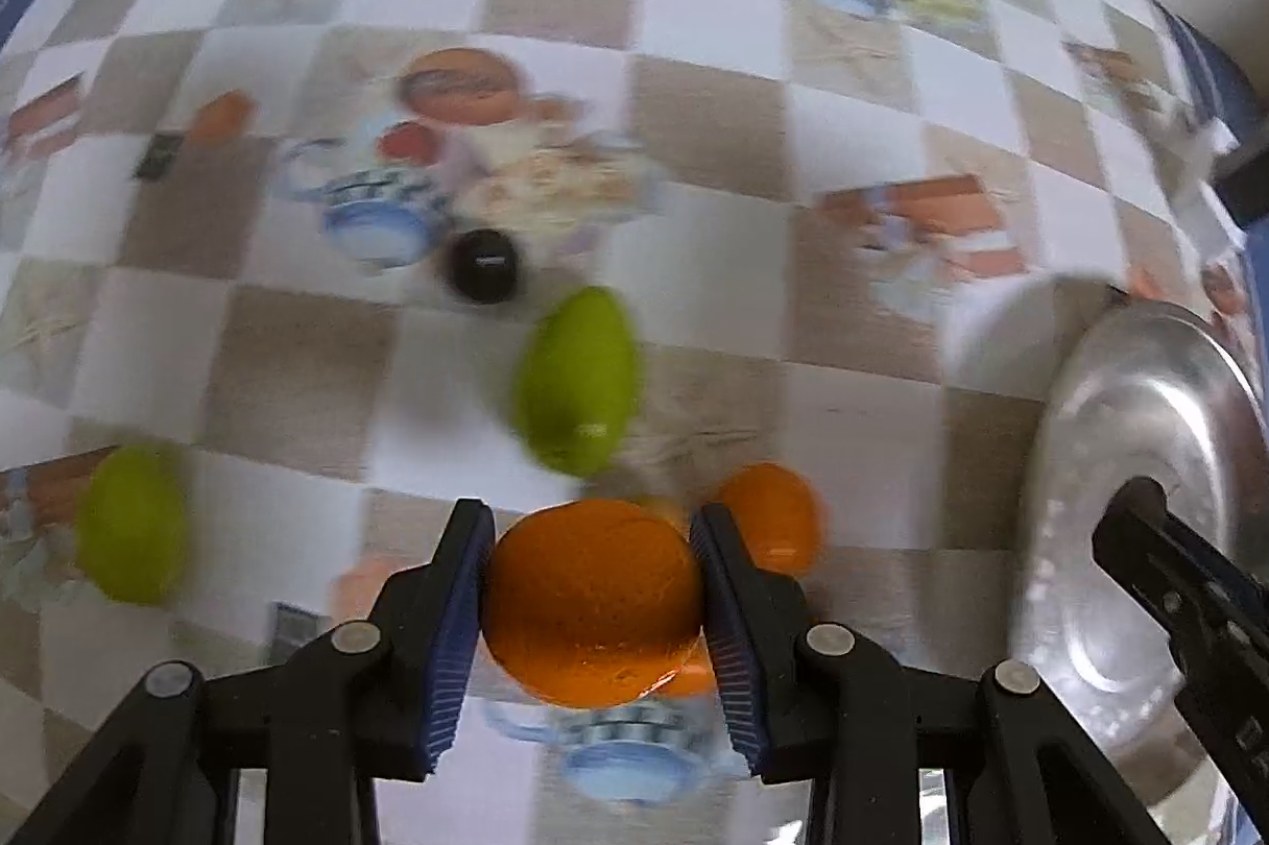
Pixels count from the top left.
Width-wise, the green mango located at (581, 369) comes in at 3.5 centimeters.
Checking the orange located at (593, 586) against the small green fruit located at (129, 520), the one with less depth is the orange.
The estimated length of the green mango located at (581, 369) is 5.3 centimeters.
